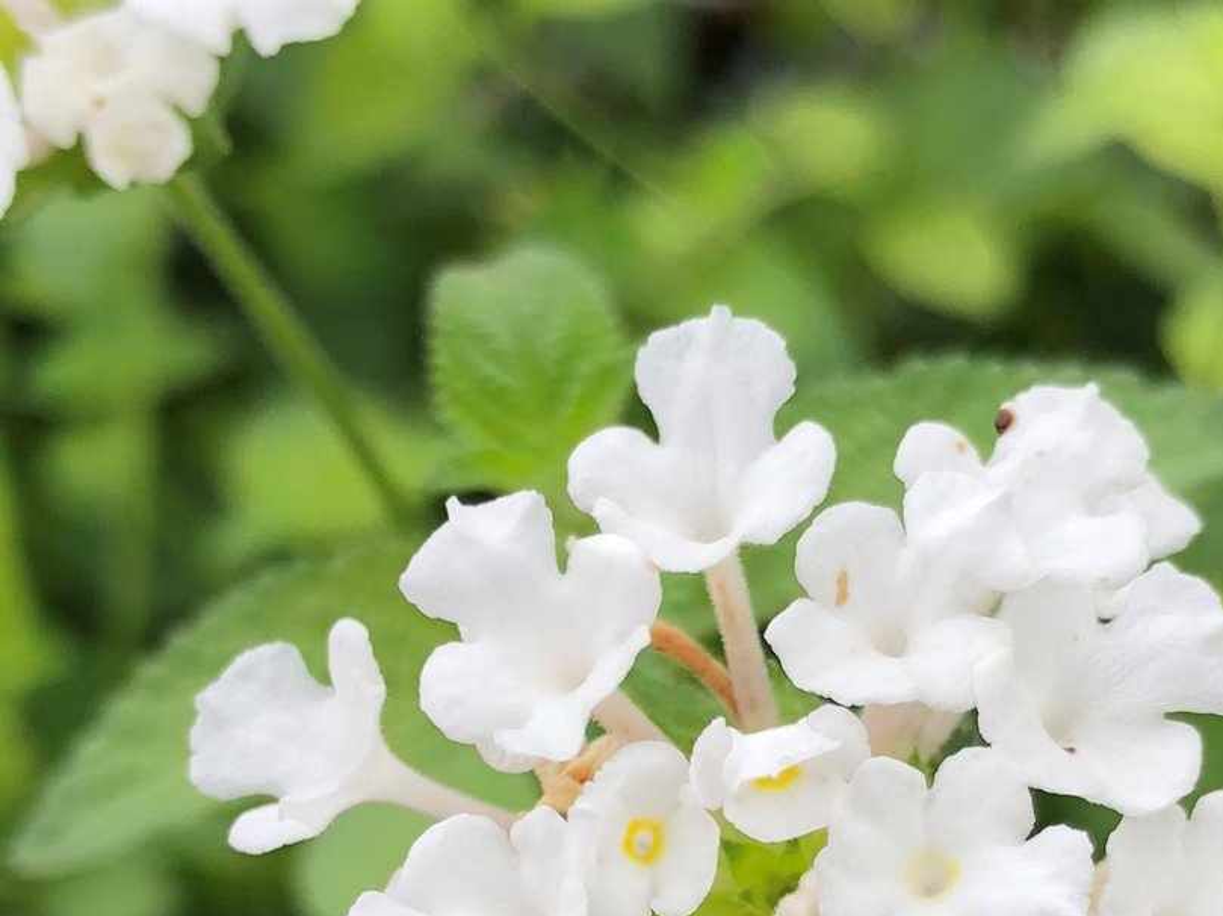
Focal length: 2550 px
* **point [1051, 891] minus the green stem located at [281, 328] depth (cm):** -2.8
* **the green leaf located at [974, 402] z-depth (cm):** 9.0
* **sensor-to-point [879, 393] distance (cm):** 9.0
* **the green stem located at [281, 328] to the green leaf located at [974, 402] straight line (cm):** 2.8
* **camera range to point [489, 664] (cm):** 7.5
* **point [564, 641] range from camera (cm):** 7.6
